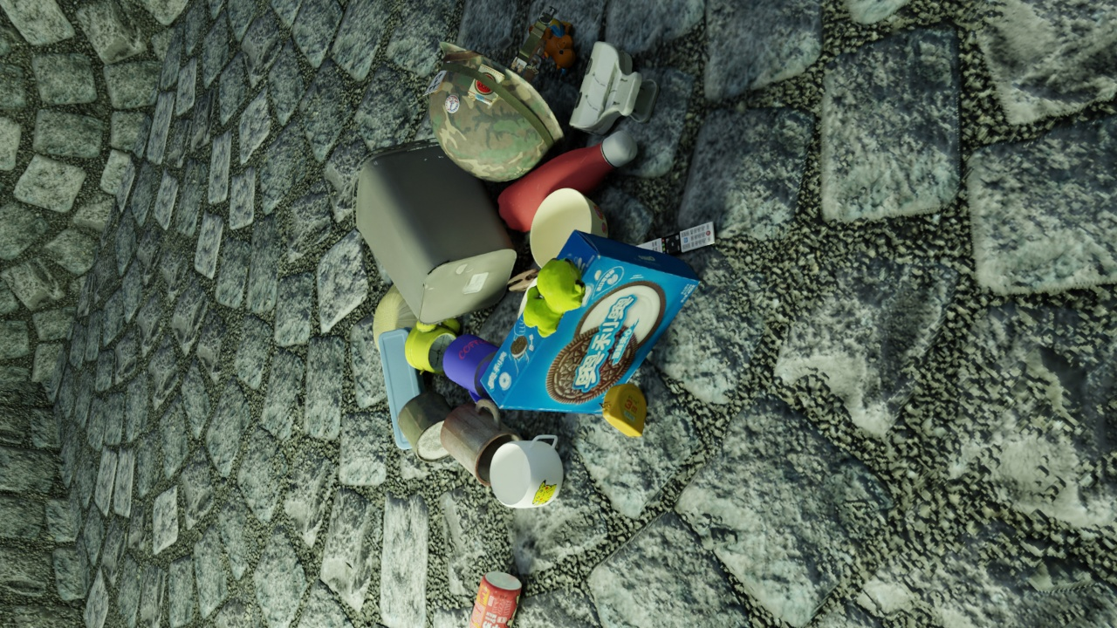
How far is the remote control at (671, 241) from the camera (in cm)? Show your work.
Opposite edges: (638, 247), (713, 223)
Real span across the line of sight ≈ 10.2 cm
Span in the image = √((713 - 638)² + (247 - 223)²) = 79 px
Focal length ≈ 800 px
Depth = focal length · real span / span in the image = 800 · 10.2 / 79 = 103.3 cm
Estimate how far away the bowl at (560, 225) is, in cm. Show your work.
Opposite edges: (530, 247), (603, 214)
Real span across the line of sight ≈ 11.3 cm
Span in the image = √((603 - 530)² + (247 - 214)²) = 80 px
Depth = focal length · real span / span in the image = 800 · 11.3 / 80 = 113.0 cm
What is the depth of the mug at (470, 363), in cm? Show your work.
Opposite edges: (486, 340), (473, 400)
Real span across the line of sight ≈ 9.5 cm
Span in the image = √((486 - 473)² + (400 - 340)²) = 61 px
Depth = focal length · real span / span in the image = 800 · 9.5 / 61 = 124.6 cm
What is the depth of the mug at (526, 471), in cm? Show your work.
Opposite edges: (489, 471), (563, 471)
Real span across the line of sight ≈ 10.6 cm
Span in the image = 563 - 489 = 74 px
Depth = focal length · real span / span in the image = 800 · 10.6 / 74 = 114.6 cm
